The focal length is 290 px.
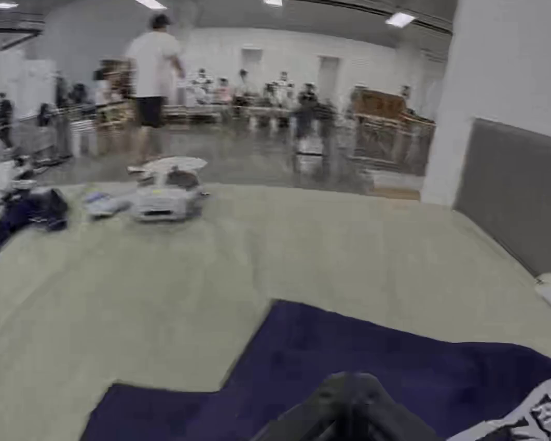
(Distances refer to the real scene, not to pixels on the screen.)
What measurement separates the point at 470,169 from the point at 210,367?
106.1cm

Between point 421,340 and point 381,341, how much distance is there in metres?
0.067

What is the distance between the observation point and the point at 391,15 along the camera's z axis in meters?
5.701

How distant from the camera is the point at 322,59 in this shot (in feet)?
20.441

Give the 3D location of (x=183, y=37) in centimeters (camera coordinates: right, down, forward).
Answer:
(-251.6, -448.6, 638.6)

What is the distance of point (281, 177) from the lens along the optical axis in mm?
3066

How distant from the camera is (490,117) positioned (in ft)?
2.916

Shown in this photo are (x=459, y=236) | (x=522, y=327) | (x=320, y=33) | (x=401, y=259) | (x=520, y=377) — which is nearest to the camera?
(x=520, y=377)

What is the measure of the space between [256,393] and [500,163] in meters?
0.947

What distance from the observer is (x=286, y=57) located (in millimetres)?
6322

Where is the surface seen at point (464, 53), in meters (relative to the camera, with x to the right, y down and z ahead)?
(0.833, -0.851, 1.078)

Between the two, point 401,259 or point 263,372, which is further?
point 401,259

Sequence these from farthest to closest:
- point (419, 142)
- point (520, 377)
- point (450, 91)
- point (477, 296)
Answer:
point (419, 142) > point (450, 91) > point (477, 296) > point (520, 377)

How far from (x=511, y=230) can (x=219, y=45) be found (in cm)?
741.8

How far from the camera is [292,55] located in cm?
629.2

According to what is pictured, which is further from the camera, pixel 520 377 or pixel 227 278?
pixel 227 278

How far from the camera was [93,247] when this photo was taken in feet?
2.055

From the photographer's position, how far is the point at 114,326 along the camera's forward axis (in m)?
0.413

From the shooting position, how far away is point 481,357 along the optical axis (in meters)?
0.315

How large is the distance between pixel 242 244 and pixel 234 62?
7019 mm

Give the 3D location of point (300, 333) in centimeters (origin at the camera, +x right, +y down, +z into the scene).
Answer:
(3.2, 16.6, 41.4)

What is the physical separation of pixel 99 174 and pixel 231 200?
292.1 centimetres
